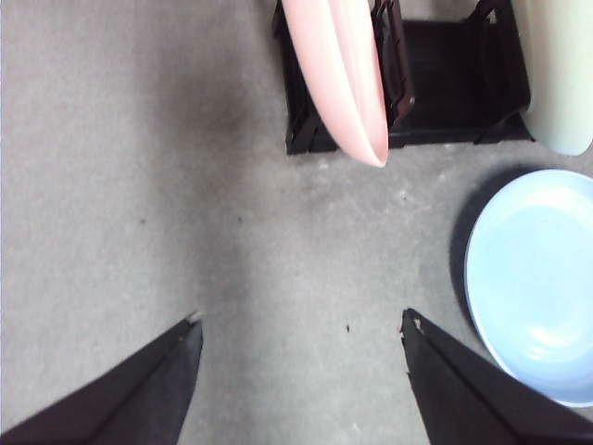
I want to know how far pixel (2, 306) is from the camera.
1: 137 millimetres
2: 292 millimetres
3: 30 millimetres
4: 64 millimetres
2
Checking: how far is the blue plate near (538, 288) from my camera right now?
1: 210 millimetres
2: 695 millimetres
3: 382 millimetres
4: 1264 millimetres
3
Is the pink plate near (344, 75) nearer than 100 millimetres to the camera or not?
1: Yes
2: No
2
